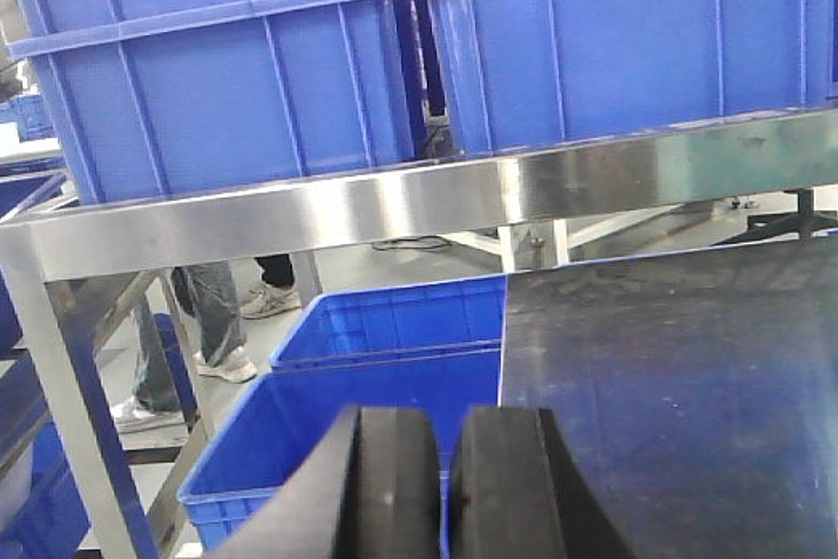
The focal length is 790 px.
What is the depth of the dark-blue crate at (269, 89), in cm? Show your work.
True span ≈ 32.0 cm
Edges: (57, 126), (405, 67)
Span in pixels = √((405 - 57)² + (126 - 67)²) = 353 px
Distance = focal length · true span / span in pixels = 790 · 32.0 / 353 = 71.6 cm
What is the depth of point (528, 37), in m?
0.685
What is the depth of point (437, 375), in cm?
117.0
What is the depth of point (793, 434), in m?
0.400
